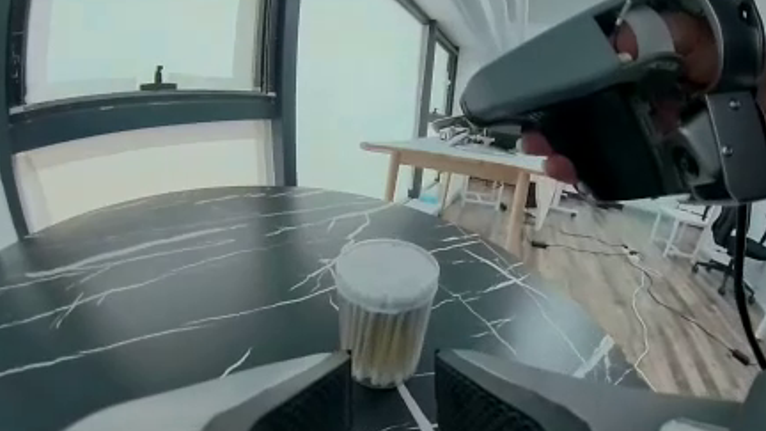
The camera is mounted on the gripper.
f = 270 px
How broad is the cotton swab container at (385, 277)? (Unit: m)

around 0.046 metres

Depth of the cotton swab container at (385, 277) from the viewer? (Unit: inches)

around 5.2 inches

